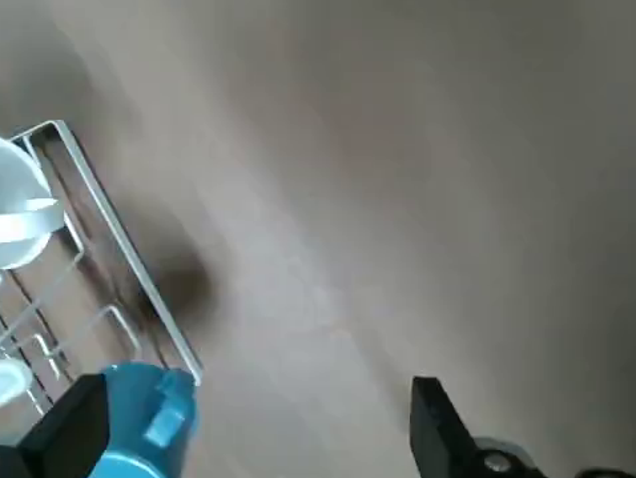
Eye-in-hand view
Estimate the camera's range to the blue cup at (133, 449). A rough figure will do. The camera is 0.25 metres from the blue cup at (133, 449).
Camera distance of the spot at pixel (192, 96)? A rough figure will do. Depth: 0.36 metres.
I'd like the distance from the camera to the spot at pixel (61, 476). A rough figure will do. Roughly 0.11 metres.
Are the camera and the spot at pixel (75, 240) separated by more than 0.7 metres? no
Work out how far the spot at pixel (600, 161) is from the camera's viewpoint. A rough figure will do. 0.38 metres from the camera.
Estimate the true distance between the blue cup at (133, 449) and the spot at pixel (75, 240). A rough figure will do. About 0.19 metres.
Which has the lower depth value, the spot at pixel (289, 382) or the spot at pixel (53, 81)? It looks like the spot at pixel (53, 81) is nearer.
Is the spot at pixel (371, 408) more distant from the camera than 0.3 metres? yes
